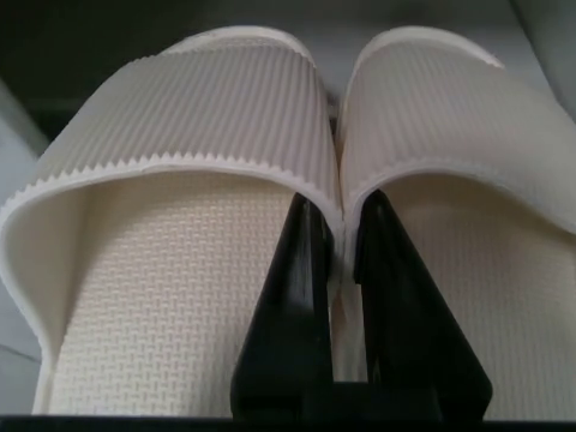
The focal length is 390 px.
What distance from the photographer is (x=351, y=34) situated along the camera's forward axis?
27.2 centimetres

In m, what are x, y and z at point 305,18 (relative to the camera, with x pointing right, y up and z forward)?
(0.013, 0.143, 0.282)

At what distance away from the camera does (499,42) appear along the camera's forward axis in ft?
0.903

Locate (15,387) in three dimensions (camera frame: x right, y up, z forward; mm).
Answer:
(-531, -334, 792)

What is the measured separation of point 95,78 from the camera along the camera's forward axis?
10.95 inches

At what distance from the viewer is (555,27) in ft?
0.739

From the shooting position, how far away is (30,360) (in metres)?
0.590

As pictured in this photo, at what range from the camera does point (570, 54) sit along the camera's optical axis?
0.209 m

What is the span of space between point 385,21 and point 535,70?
10.9 centimetres

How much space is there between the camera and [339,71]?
10.31 inches

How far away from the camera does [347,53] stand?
0.265 meters

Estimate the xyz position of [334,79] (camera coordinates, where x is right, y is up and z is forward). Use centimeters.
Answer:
(3.1, 9.2, 26.2)

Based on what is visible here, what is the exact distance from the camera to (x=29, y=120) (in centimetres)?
18.6
